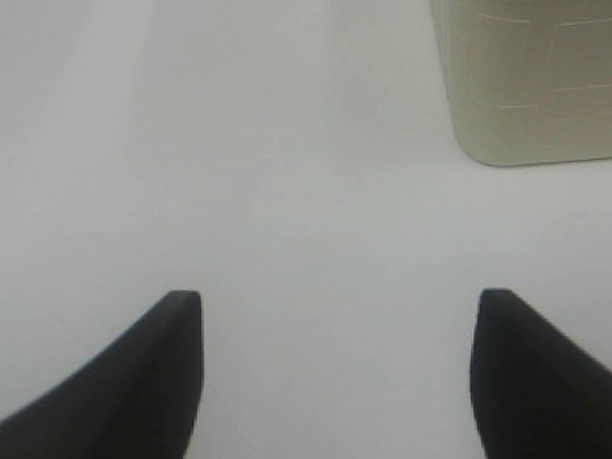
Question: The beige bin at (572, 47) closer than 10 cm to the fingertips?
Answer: No

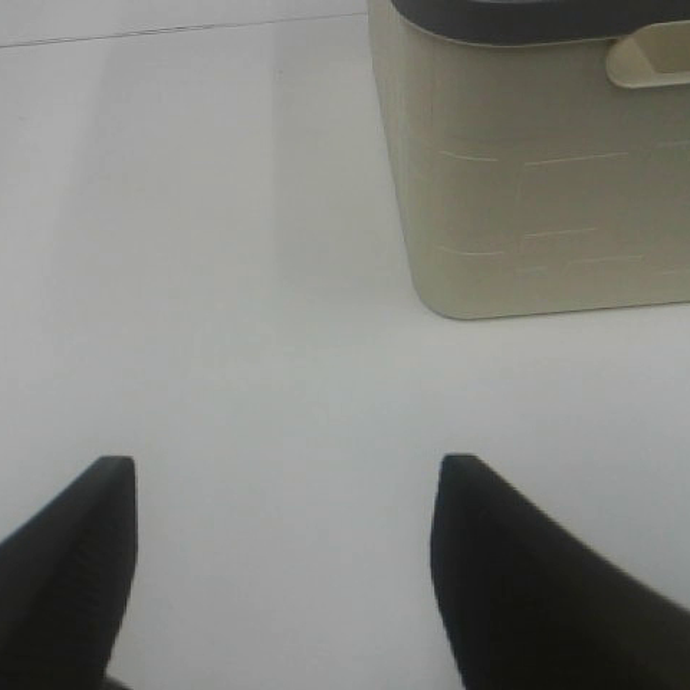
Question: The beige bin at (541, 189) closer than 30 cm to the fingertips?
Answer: Yes

